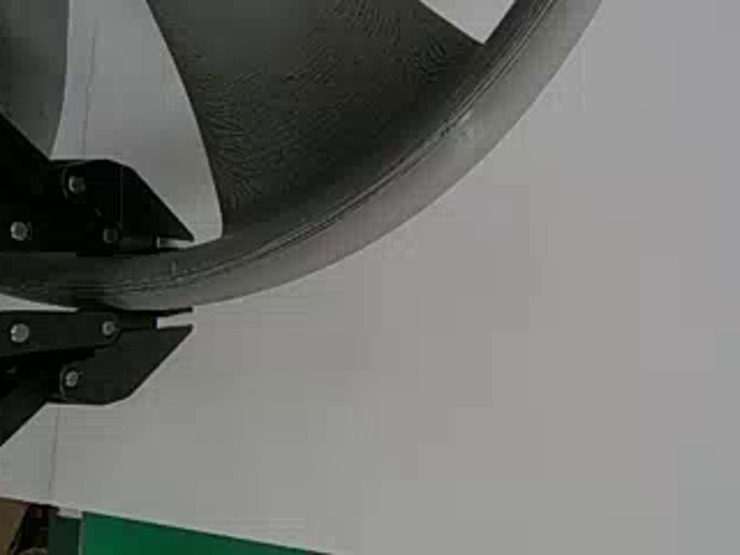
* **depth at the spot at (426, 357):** 33 centimetres.
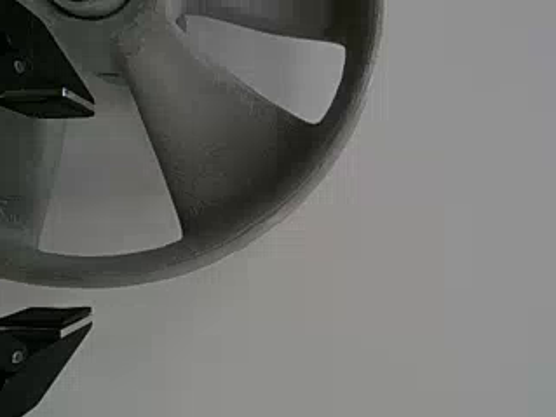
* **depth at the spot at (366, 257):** 29 centimetres.
